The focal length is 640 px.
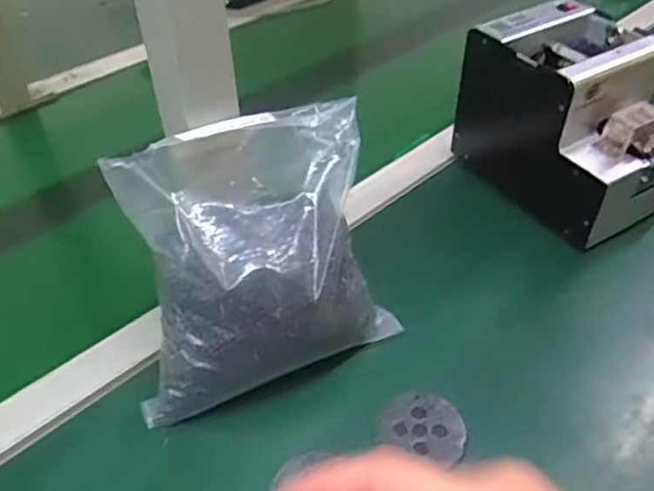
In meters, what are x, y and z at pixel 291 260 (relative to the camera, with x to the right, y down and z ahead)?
(-0.024, 0.010, 0.426)

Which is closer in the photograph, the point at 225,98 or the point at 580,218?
the point at 225,98

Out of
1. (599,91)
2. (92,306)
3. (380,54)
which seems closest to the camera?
(599,91)

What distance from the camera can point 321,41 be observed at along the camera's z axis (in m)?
1.20

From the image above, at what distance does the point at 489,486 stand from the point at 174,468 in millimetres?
262

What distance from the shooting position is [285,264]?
16.67 inches

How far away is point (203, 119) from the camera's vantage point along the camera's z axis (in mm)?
421

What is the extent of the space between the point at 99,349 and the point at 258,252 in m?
0.18

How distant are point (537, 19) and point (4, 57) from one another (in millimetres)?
594

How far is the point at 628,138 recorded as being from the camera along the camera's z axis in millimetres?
531

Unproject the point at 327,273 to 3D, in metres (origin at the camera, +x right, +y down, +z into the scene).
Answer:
(0.001, 0.019, 0.432)

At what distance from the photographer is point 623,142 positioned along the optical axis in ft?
1.75

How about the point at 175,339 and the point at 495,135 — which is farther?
the point at 495,135

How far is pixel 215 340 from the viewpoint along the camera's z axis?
0.41 metres

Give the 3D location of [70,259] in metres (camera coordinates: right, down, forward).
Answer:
(-0.355, 0.020, 0.883)

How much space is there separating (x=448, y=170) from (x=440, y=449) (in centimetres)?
32.8

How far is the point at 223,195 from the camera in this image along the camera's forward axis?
1.417ft

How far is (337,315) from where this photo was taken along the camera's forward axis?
1.476 ft

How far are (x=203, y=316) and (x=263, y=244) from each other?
6.2 cm

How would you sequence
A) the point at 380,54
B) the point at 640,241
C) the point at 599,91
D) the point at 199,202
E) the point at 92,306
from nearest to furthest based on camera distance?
the point at 199,202
the point at 599,91
the point at 640,241
the point at 92,306
the point at 380,54

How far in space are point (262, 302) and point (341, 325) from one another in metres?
0.07

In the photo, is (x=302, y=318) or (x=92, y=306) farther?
(x=92, y=306)

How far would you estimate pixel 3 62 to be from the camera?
2.458 ft
